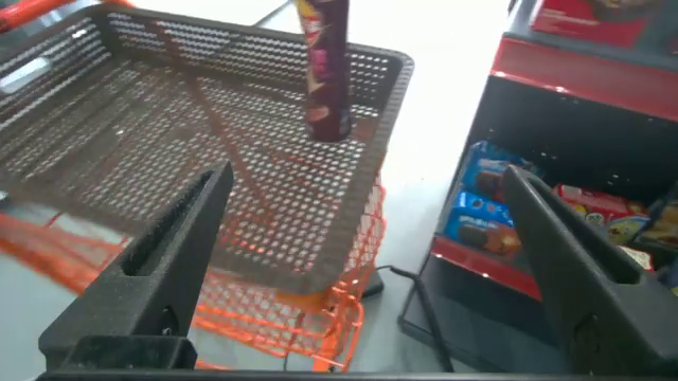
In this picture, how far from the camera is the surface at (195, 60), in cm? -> The depth is 53.6 cm.
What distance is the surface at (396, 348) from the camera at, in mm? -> Roughly 974 mm.
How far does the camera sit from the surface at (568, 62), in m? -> The camera is 0.362 m from the surface at (568, 62).
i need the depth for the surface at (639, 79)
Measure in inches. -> The camera is 13.6 in from the surface at (639, 79).
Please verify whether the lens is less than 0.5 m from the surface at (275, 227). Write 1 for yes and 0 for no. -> 1
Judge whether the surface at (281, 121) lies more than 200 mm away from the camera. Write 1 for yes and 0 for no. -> 1
